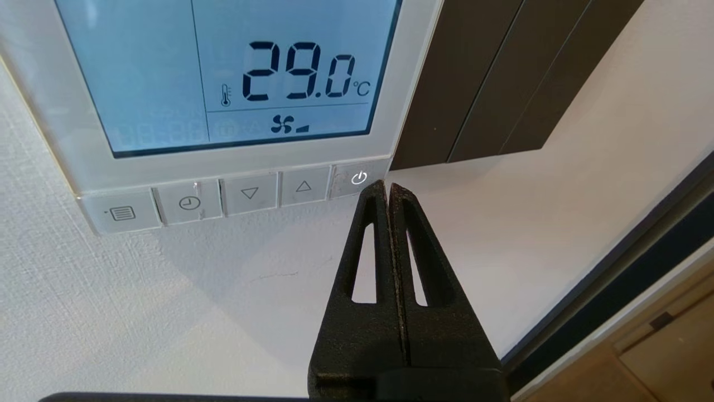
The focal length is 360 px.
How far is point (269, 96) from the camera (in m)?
0.087
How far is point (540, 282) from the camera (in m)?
0.342
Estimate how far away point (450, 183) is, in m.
0.170
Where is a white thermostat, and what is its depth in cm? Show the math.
Position in the image: (219, 106)
Edges: (34, 116), (405, 116)
Apparent span = 405 − 34 = 371 px
True span ≈ 8.5 cm
Depth = focal length × true span ÷ apparent span = 360 × 8.5 ÷ 371 = 8.2 cm
